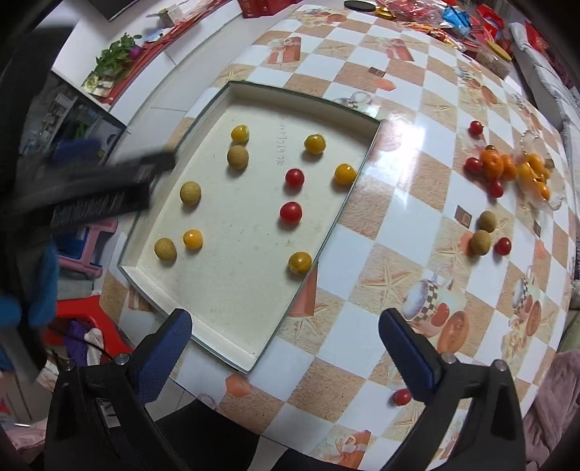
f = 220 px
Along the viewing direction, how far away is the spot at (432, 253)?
Approx. 19.8cm.
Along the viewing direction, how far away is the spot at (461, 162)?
Approx. 20.2cm.
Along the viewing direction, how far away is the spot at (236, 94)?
Approx. 25.6cm.
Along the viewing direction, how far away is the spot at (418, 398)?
Approx. 6.0cm.
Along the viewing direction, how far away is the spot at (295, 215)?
Approx. 20.9cm.
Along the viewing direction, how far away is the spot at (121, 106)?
Approx. 88.0cm.
